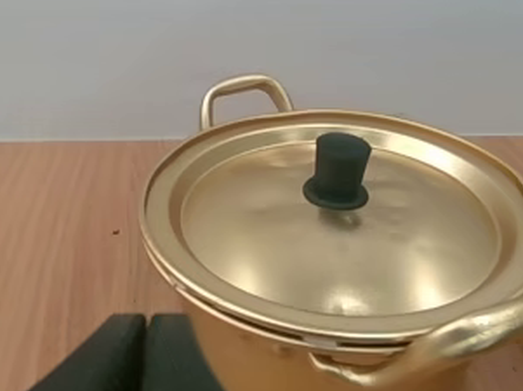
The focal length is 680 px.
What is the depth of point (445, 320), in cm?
21.8
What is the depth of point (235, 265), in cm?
26.1
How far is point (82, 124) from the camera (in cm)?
49.3
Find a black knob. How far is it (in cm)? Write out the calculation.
Location: (336, 169)
Opposite edges: (334, 209), (339, 132)
Size in pixels = sqrt((339 - 334)^2 + (209 - 132)^2) = 77 px
Physical size: about 3.2 cm
Depth = focal length * physical size / size in pixels = 680 * 3.2 / 77 = 28.3 cm
